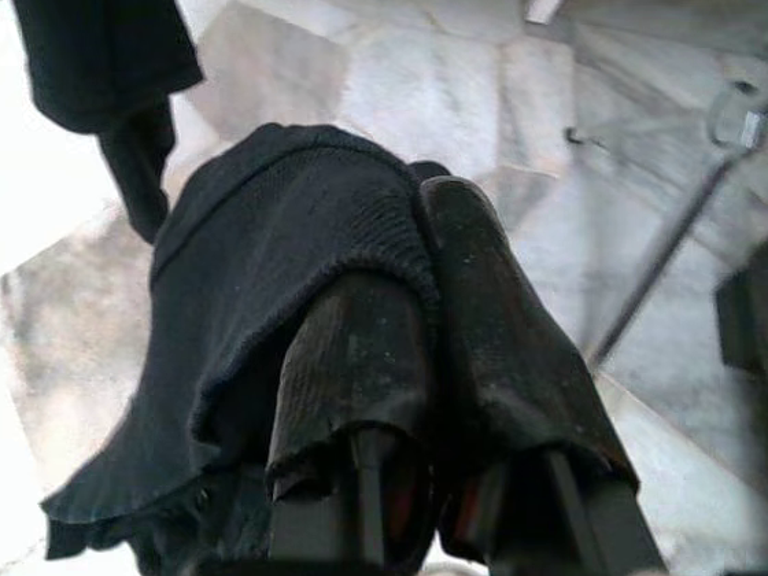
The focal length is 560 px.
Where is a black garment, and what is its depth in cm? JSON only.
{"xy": [107, 44], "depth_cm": 32.6}
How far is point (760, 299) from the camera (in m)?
0.74
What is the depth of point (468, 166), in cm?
87.2
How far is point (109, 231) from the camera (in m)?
0.78
